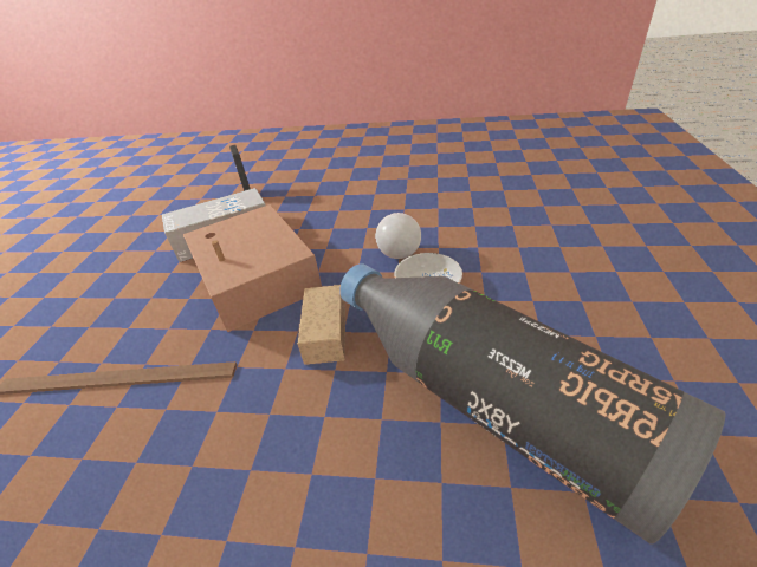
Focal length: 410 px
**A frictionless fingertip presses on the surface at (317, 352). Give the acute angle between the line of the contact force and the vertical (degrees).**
90

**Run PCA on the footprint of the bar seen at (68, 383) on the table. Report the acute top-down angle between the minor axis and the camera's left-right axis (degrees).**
87

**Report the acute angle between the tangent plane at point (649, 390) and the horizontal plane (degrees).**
12

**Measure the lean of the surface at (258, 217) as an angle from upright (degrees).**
90

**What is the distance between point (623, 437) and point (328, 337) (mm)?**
170

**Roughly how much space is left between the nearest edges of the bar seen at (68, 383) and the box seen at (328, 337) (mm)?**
48

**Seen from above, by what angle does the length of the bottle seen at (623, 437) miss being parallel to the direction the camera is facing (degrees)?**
42

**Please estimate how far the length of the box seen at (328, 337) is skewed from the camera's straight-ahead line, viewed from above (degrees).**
1

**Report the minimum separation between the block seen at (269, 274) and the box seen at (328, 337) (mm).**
15

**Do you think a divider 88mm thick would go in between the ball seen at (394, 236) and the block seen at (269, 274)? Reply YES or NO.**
NO.

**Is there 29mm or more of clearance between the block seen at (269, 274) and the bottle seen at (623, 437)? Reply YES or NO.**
YES.

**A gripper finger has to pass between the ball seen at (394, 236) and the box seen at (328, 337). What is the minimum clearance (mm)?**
58

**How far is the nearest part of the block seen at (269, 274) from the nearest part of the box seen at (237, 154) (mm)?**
91

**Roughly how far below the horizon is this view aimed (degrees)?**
40

